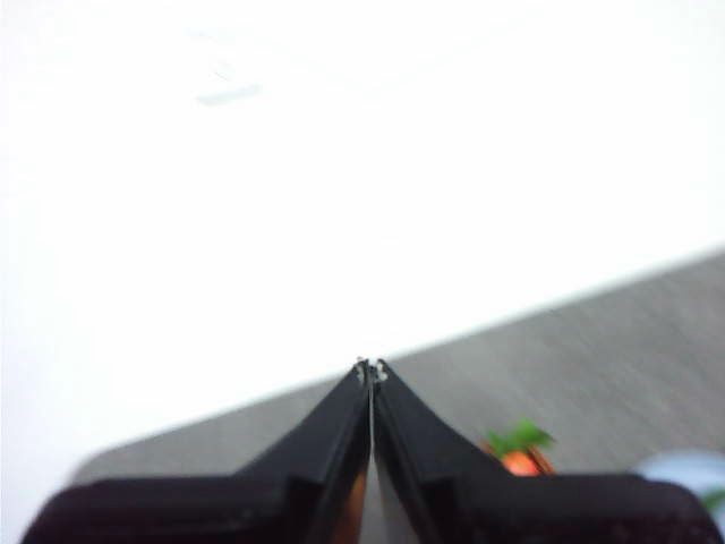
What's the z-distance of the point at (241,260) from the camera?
Approximately 73.7 centimeters
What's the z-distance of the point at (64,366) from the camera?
Approximately 71.2 centimeters
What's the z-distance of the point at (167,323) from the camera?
Approximately 73.7 centimeters
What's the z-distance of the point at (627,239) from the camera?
Approximately 96.3 centimeters
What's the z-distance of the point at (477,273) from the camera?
Approximately 88.0 centimeters
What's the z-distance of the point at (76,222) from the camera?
Approximately 66.1 centimeters
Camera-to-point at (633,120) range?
Approximately 85.7 centimeters
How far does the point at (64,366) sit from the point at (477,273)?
Approximately 64.1 centimeters
